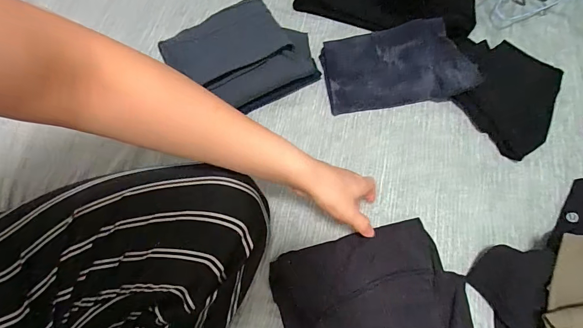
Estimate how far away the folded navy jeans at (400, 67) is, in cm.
57.1
